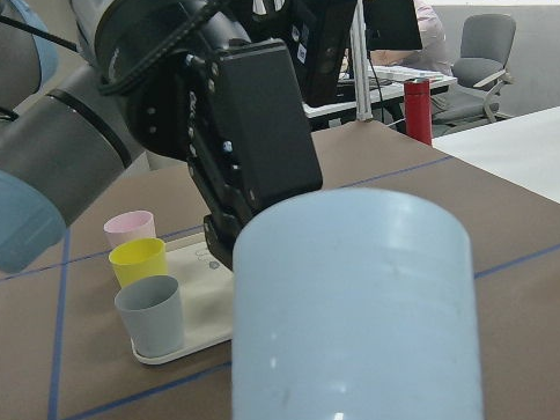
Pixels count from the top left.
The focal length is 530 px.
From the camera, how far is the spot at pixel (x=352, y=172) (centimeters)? Around 114.5 cm.
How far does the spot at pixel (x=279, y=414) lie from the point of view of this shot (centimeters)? Estimated at 14.1 cm.
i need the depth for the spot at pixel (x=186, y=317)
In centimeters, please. Somewhere near 74.6 cm.
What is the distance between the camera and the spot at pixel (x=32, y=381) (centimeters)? The depth is 67.9 cm.
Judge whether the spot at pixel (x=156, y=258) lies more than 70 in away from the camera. No
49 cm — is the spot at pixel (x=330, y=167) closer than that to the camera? No
